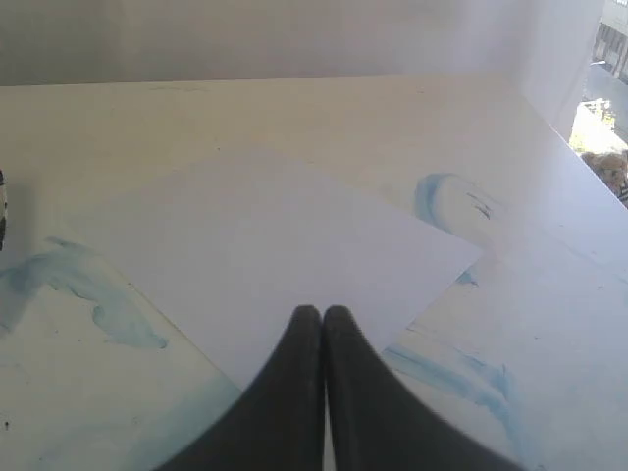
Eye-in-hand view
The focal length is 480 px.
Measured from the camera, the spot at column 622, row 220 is 17 in away.
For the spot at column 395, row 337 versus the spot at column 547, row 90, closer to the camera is the spot at column 395, row 337.
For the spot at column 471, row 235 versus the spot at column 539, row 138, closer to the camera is the spot at column 471, row 235.
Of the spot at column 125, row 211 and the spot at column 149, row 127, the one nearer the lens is the spot at column 125, row 211.
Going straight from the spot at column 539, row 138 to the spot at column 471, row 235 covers 8 in.
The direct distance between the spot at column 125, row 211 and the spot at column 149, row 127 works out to 7 in.
